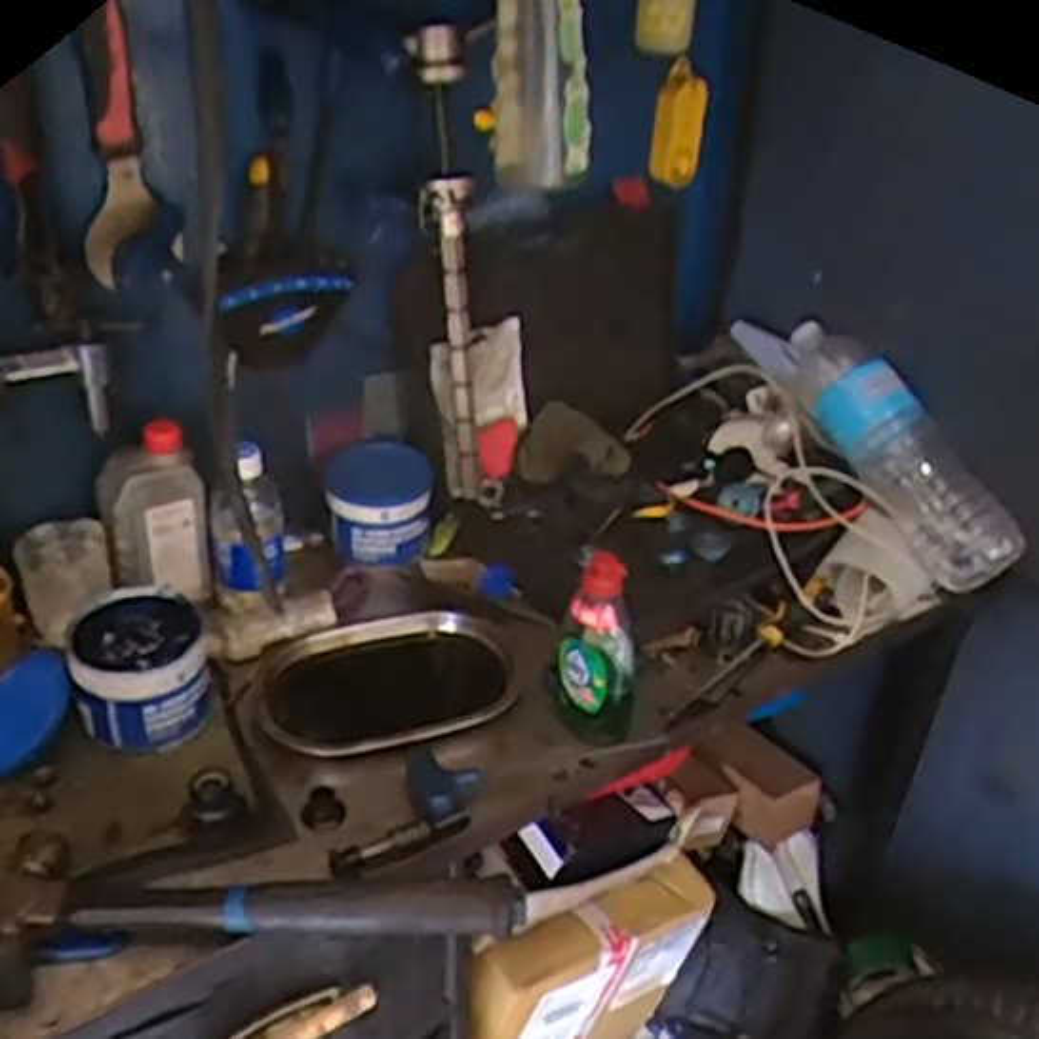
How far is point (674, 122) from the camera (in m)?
1.087
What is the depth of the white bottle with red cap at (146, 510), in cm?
93.9
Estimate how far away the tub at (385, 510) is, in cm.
107.7
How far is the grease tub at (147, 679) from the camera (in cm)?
86.3
